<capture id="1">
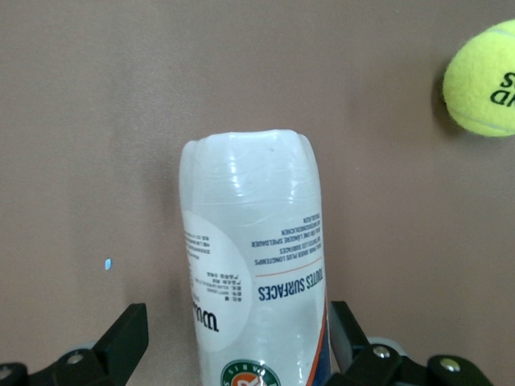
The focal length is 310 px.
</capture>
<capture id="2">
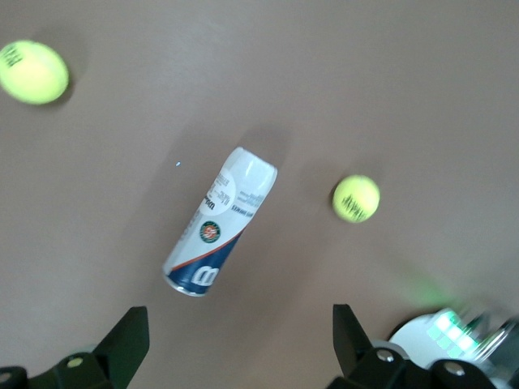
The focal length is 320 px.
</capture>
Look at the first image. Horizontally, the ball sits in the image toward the right.
